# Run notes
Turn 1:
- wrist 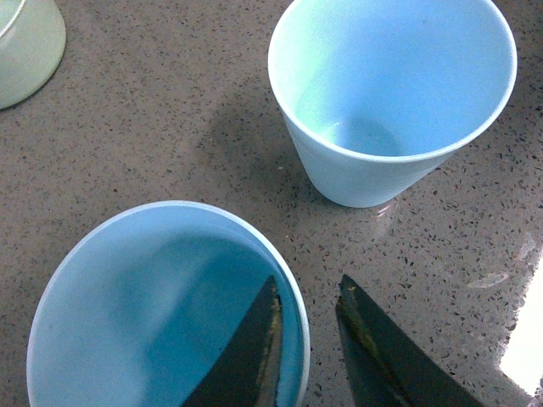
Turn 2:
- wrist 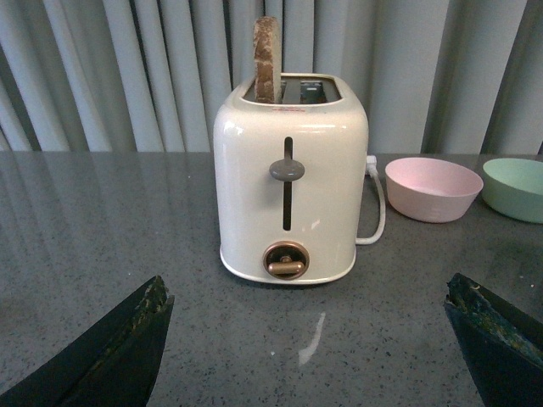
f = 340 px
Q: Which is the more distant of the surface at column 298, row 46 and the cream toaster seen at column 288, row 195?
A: the surface at column 298, row 46
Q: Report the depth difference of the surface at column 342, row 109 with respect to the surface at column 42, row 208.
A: -193 mm
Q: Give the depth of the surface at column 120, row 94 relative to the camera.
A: 600 mm
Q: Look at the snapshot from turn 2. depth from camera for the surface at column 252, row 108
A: 254 mm
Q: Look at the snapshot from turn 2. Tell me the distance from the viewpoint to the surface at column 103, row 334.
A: 73 mm
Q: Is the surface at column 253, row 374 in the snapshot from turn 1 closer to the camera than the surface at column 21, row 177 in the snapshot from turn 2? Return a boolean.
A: true
